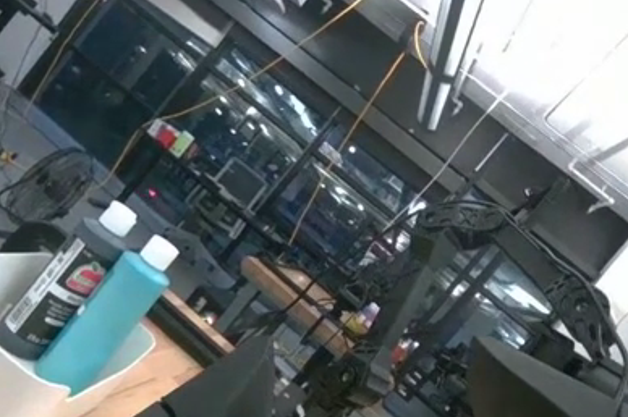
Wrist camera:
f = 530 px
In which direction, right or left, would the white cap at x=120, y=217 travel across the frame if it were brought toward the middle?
right
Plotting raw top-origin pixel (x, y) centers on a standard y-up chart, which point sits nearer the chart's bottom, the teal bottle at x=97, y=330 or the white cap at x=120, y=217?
the white cap
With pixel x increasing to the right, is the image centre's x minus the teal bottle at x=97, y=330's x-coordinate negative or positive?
positive
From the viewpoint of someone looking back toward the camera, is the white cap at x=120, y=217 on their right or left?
right
